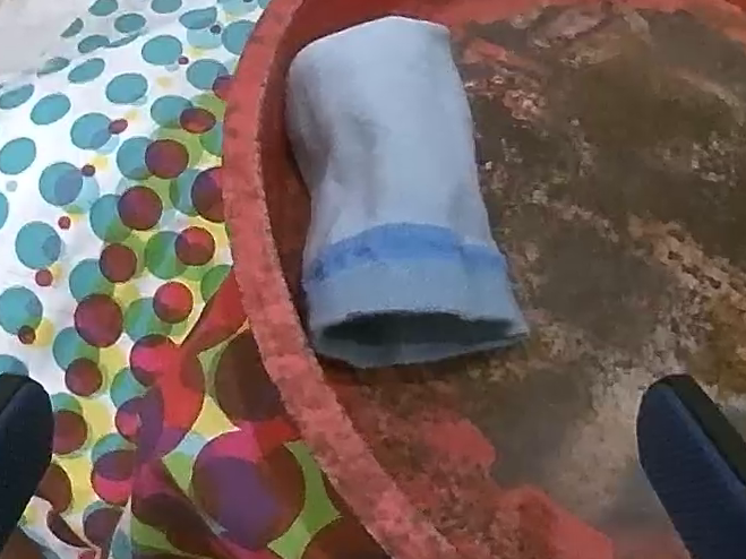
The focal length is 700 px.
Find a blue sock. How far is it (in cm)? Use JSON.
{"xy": [395, 180], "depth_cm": 15.7}
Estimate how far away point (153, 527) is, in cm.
18.1
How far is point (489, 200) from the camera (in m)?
0.21
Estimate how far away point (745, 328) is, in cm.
18.5
